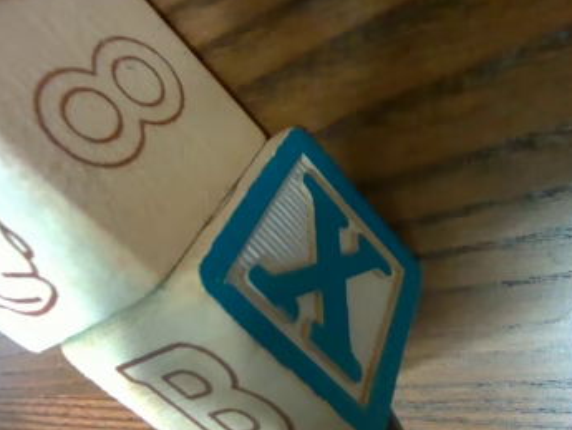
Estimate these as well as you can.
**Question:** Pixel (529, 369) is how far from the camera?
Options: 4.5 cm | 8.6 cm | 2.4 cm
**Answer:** 8.6 cm

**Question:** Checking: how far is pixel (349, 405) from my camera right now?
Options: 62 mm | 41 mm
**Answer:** 62 mm

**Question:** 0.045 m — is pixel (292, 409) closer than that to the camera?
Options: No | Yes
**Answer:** No

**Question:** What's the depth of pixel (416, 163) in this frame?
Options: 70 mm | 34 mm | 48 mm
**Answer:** 70 mm

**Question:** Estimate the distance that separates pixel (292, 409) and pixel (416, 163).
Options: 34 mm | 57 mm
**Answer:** 34 mm

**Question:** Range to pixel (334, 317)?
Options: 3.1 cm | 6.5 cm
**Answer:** 6.5 cm

